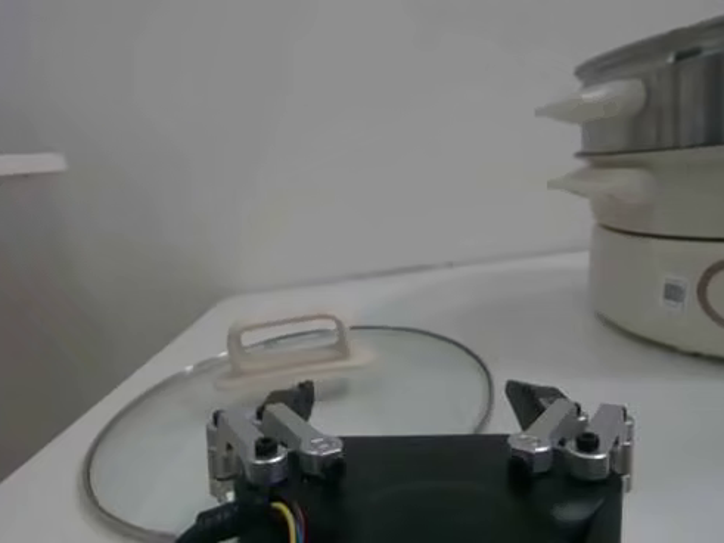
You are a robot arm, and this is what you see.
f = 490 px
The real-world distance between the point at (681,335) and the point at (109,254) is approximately 0.711m.
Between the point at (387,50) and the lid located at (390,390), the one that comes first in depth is the lid located at (390,390).
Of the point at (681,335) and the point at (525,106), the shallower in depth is the point at (681,335).
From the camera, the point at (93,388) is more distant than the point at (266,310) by 0.147m.
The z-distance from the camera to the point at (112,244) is 0.715m.
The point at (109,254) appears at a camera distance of 0.719m.
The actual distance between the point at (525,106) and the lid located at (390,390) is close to 0.470m.
